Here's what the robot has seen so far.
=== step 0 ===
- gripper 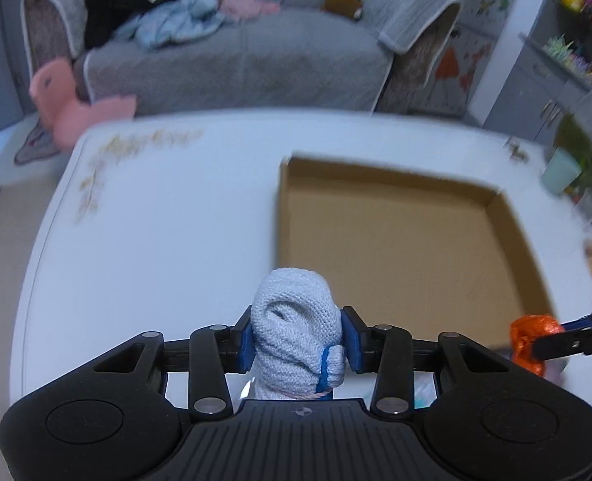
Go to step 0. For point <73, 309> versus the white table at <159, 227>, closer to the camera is point <73, 309>.
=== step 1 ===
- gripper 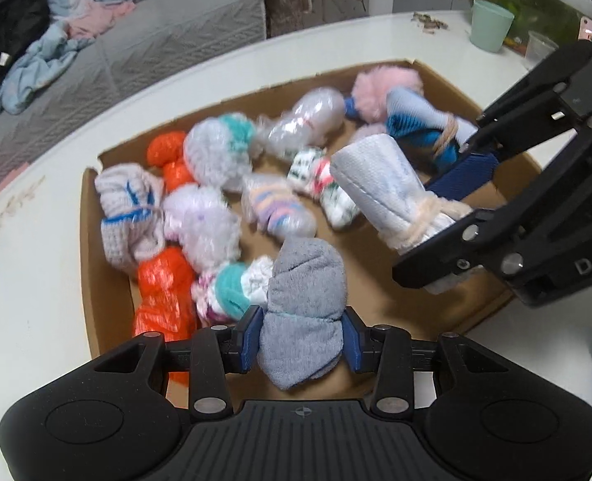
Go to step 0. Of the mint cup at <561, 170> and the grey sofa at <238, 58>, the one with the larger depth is the grey sofa.
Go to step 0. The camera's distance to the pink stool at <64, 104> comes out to 629 mm.
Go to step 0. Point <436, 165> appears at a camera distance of 457 mm.
